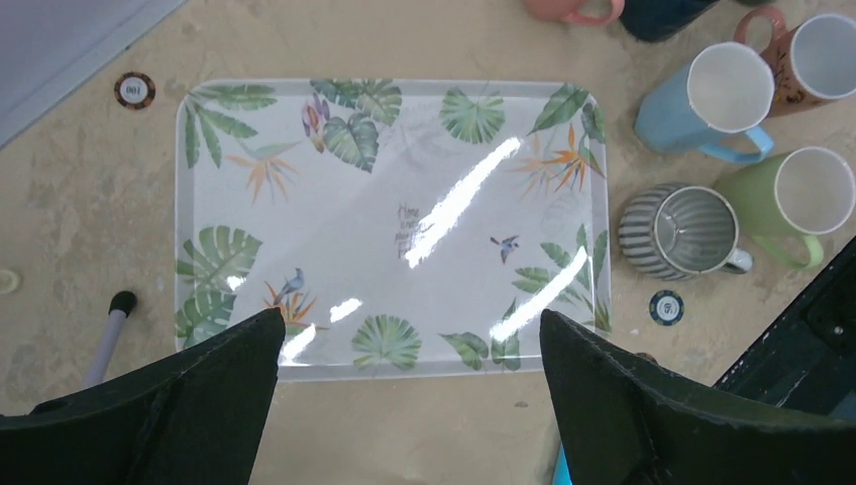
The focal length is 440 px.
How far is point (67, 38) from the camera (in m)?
0.431
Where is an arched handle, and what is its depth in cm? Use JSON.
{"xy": [593, 20], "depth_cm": 44.0}
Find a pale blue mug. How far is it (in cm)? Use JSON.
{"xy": [709, 105], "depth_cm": 41.6}
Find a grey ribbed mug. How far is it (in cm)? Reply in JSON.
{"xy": [678, 229], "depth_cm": 48.3}
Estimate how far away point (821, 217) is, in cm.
41.3
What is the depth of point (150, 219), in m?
0.443
